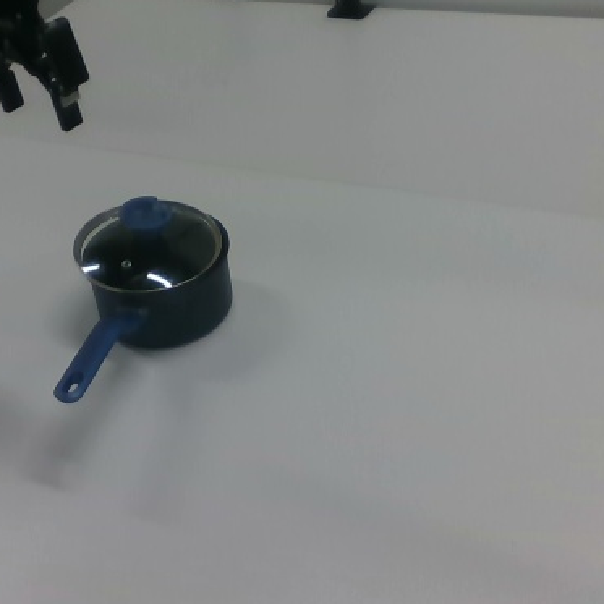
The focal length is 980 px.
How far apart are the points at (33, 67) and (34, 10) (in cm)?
4.8
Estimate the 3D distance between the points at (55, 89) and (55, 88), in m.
0.001
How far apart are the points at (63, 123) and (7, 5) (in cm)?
11.5
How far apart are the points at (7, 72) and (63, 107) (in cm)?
9.7
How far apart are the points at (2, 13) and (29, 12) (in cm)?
2.4
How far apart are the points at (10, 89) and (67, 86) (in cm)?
12.2
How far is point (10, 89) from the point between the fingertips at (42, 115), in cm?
4.7
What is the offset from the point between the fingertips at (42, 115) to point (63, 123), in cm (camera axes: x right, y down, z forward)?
2.6, 1.2, -4.2
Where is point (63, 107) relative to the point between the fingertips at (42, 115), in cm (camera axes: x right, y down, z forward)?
2.7, -0.2, -4.9
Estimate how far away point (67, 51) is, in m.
0.834
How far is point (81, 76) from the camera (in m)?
0.849
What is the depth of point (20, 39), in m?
0.852
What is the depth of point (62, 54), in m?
0.832
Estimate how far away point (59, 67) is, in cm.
83.1
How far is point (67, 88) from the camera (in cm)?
84.0
